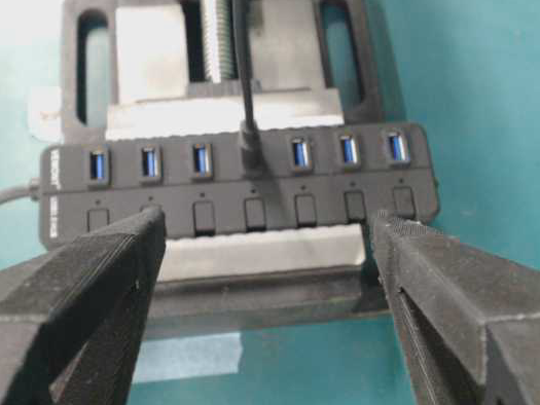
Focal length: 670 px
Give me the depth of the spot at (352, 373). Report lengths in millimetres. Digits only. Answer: 301
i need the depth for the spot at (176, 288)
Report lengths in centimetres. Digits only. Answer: 26.3
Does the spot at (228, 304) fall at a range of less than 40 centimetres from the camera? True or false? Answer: True
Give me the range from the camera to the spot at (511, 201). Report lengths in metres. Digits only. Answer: 0.335
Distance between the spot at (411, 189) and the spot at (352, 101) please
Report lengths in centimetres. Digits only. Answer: 9.3
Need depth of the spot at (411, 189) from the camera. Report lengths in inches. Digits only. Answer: 10.9
